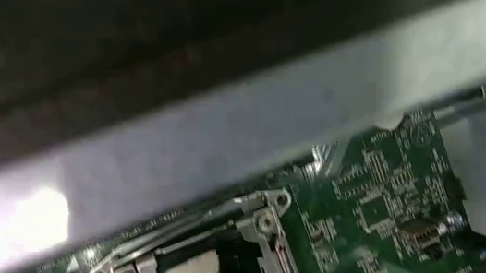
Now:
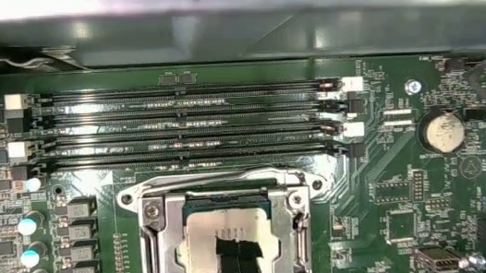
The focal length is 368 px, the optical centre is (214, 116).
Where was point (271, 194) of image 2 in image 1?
[239, 225]
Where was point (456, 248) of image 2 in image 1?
[432, 214]
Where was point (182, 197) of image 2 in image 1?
[152, 258]
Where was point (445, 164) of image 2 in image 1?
[397, 139]
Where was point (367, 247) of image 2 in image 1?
[349, 243]
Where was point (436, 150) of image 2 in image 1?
[383, 129]
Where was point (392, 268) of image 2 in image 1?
[379, 255]
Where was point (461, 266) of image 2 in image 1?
[440, 232]
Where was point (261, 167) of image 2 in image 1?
[222, 202]
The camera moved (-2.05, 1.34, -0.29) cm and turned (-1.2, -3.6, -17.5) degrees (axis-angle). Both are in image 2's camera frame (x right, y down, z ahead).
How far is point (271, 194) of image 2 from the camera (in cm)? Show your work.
In image 1: (239, 225)
Lens distortion: small
Without the rotation = (239, 225) rotated by (1.2, 3.6, 17.5) degrees = (229, 223)
Parallax in x = 229 - 271 = -42 px
Pixels from centre = 229 - 214 = 15 px
Depth = (focal length · move right - pixels from centre · move ahead) / parallax = (368 · (-2.05) - 15 · (-0.29)) / (-42) = (-754.4 - (-4.35)) / (-42) = -750.05 / (-42) = 17.9 cm
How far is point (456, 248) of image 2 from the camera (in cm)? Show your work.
In image 1: (432, 214)
Lens distortion: small
Without the rotation = (432, 214) rotated by (1.2, 3.6, 17.5) degrees = (422, 276)
Parallax in x = 422 - 456 = -34 px
Pixels from centre = 422 - 214 = 208 px
Depth = (focal length · move right - pixels from centre · move ahead) / parallax = (368 · (-2.05) - 208 · (-0.29)) / (-34) = (-754.4 - (-60.32)) / (-34) = -694.08 / (-34) = 20.4 cm
